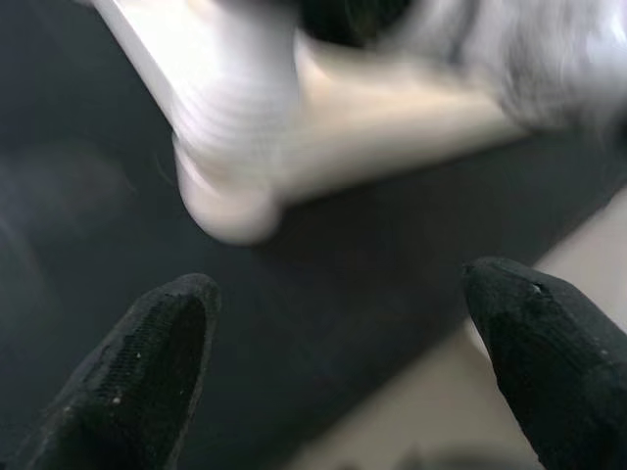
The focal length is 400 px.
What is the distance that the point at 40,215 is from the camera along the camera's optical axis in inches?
9.04

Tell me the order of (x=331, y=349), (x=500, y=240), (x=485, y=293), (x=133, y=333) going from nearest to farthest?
(x=133, y=333)
(x=485, y=293)
(x=331, y=349)
(x=500, y=240)

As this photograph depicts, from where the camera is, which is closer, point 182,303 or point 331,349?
point 182,303

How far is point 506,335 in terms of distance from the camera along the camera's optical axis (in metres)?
0.080

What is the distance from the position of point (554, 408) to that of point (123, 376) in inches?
2.77

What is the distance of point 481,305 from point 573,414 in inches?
1.19

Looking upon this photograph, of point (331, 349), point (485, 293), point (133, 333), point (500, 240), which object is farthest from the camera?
point (500, 240)

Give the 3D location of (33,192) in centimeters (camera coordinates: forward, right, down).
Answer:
(23.8, -16.8, -2.7)

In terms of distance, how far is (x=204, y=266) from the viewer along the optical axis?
0.229 m

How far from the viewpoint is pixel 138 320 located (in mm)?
73

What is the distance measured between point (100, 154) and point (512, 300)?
26.7cm

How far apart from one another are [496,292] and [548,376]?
0.069 ft

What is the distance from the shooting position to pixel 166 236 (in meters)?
0.237

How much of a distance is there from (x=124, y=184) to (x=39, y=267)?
0.070m

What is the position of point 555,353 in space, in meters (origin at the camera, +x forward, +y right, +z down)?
(0.067, 0.040, 0.019)

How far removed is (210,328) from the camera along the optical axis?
0.093m

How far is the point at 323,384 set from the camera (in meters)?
0.203

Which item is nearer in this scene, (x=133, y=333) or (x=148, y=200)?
(x=133, y=333)

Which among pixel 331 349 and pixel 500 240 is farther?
pixel 500 240

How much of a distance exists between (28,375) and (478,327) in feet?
0.631

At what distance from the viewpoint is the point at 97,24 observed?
1.145 ft

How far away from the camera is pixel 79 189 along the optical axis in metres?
0.245

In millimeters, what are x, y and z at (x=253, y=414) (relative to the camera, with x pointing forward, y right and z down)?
(188, -30, 83)
